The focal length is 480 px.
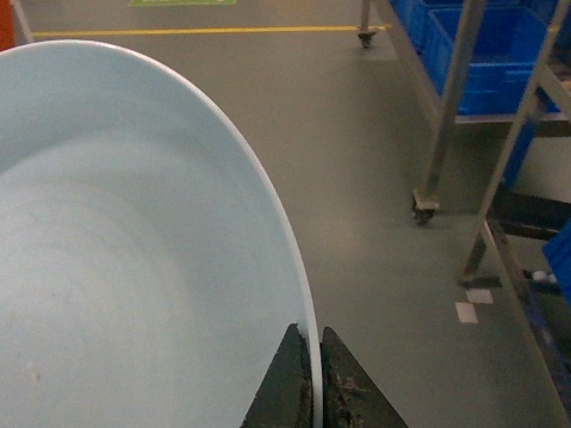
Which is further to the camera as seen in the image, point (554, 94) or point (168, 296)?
point (554, 94)

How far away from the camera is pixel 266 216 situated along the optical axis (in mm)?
98

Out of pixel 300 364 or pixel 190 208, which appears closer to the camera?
pixel 300 364

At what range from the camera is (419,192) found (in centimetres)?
157.5

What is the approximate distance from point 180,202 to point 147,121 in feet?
0.080

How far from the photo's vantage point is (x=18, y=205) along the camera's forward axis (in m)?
0.144

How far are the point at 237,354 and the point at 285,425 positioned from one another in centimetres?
3.5

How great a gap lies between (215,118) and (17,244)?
82 millimetres

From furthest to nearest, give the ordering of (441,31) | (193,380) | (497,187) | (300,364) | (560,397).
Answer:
(441,31) → (497,187) → (560,397) → (193,380) → (300,364)

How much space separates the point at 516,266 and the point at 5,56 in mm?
1179

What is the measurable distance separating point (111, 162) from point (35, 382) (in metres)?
0.064

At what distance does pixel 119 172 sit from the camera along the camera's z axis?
134 mm

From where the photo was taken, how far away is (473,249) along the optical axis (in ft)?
4.376

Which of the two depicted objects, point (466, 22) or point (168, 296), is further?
point (466, 22)

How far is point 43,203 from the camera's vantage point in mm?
142

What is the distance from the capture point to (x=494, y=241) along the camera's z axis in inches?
46.93

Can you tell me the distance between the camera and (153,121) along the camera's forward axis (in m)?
0.127

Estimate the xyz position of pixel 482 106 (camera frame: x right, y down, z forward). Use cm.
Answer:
(55.3, -30.2, 137.5)

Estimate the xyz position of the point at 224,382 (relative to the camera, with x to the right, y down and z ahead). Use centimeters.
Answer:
(-1.4, 3.8, 10.4)

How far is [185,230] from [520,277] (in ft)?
3.727

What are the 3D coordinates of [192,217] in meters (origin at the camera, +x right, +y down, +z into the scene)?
(-0.024, 0.001, 0.122)

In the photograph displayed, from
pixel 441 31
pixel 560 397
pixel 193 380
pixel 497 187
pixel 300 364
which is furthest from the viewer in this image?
pixel 441 31

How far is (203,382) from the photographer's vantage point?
11.1cm
